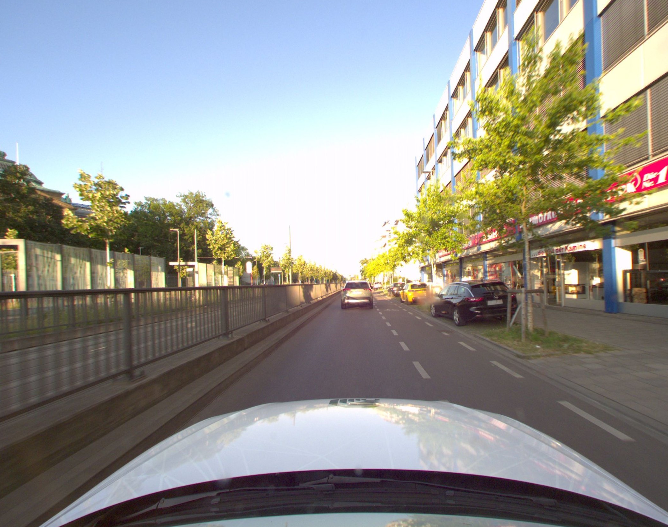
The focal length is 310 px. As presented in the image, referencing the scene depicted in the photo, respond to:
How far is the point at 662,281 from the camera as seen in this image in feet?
48.8

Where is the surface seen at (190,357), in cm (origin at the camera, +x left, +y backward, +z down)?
(206, -453, 135)

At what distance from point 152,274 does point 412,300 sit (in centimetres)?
1489

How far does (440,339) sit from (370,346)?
210 cm

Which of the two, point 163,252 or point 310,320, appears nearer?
point 310,320

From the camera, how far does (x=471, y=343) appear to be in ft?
24.2

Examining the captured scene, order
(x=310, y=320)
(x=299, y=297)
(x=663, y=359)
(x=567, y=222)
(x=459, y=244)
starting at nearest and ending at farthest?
(x=663, y=359)
(x=567, y=222)
(x=310, y=320)
(x=299, y=297)
(x=459, y=244)

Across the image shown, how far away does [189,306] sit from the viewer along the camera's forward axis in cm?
476

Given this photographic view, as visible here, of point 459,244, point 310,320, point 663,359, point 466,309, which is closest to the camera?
point 663,359

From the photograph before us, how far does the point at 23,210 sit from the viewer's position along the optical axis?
45.9 meters

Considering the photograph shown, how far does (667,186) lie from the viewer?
770 cm

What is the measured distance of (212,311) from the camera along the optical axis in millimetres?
5467

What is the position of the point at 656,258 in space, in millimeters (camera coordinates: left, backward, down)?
(-17108, -15520, -250)

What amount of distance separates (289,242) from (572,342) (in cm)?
4159

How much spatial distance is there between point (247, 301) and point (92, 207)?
8402mm

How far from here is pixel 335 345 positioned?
24.1 ft

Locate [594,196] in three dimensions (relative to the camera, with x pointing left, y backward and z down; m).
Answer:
(-6.16, -7.09, -1.55)

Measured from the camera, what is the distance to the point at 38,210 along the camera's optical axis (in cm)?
4794

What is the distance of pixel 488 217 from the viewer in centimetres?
749

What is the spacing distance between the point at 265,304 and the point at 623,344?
811 centimetres

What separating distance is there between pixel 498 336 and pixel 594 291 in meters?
7.24

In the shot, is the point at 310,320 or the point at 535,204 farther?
the point at 310,320

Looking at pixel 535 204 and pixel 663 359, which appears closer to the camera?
pixel 663 359
